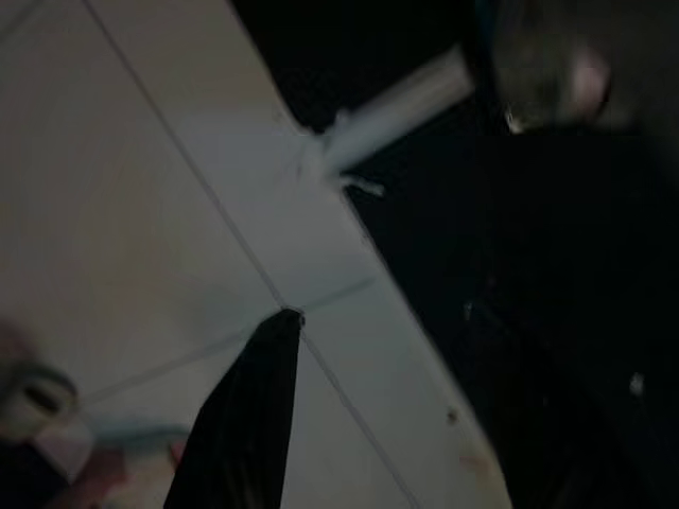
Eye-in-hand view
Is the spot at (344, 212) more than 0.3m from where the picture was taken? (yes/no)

Yes

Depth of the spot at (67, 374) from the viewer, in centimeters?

90cm

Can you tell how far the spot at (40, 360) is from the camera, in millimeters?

906mm

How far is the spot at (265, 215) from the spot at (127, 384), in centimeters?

51cm

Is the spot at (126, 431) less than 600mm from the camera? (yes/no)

No

